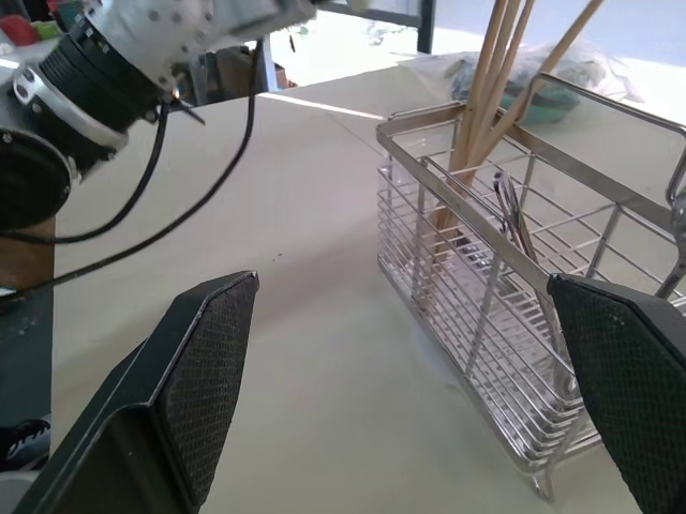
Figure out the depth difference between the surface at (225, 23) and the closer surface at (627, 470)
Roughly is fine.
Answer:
Approximately 16 centimetres
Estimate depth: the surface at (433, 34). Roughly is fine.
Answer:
Approximately 108 centimetres
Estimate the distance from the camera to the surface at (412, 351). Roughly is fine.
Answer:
Approximately 32 centimetres
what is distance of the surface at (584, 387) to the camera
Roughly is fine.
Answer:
Approximately 9 centimetres
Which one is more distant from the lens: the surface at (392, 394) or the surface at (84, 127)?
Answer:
The surface at (392, 394)
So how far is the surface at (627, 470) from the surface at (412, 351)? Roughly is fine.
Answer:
Approximately 25 centimetres
